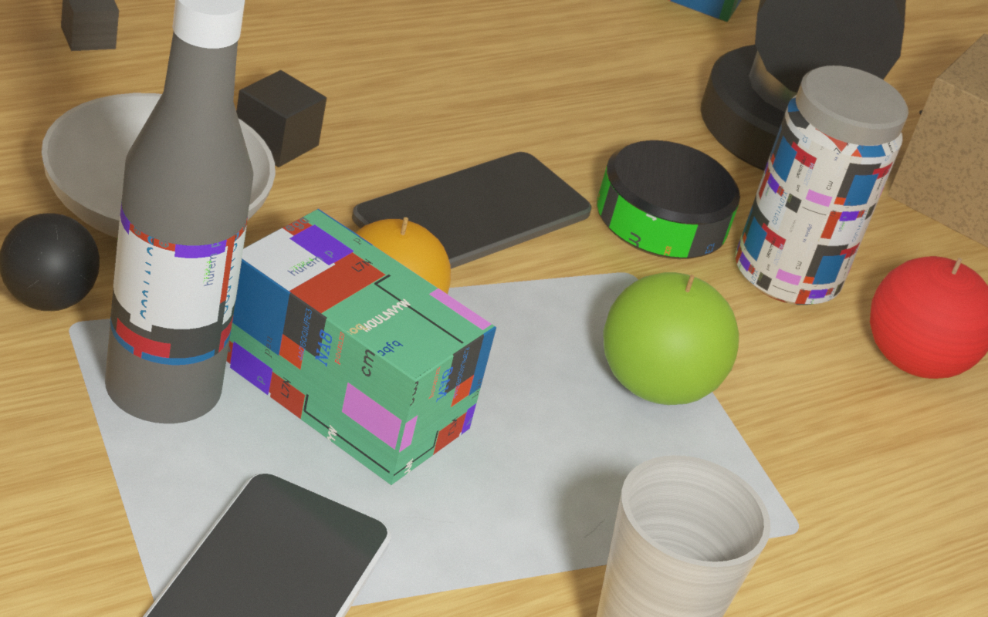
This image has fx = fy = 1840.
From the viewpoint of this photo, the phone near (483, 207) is 111.8 centimetres away.
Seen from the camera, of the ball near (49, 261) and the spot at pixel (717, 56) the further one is the spot at pixel (717, 56).
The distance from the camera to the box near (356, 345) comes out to 90.0 centimetres.
